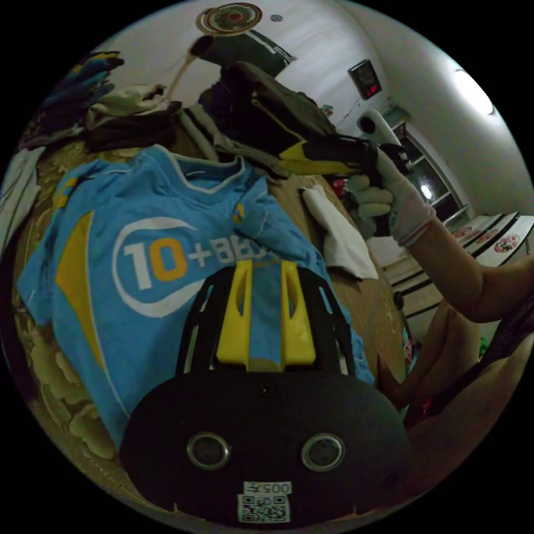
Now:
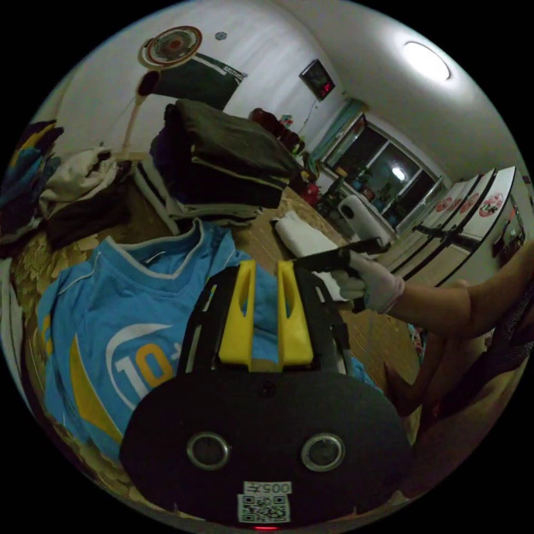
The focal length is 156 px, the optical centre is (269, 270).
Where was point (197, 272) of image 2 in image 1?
[229, 198]
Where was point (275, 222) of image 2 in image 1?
[303, 190]
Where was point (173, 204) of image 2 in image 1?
[221, 137]
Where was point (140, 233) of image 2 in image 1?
hidden
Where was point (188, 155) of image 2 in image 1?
[248, 98]
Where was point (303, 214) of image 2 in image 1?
[328, 197]
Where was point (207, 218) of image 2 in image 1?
[247, 160]
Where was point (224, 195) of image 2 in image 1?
[268, 143]
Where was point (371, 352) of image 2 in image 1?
[369, 337]
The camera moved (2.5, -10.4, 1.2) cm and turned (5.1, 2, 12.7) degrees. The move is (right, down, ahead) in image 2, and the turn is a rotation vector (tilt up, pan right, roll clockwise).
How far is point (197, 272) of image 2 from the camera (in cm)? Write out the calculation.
Same point in image 1: (229, 198)
Lens distortion: too large to triangulate
Depth by eye: about 29.6 cm
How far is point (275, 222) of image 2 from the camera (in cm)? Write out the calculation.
Same point in image 1: (303, 190)
Lens distortion: too large to triangulate
Depth by eye: about 62.3 cm
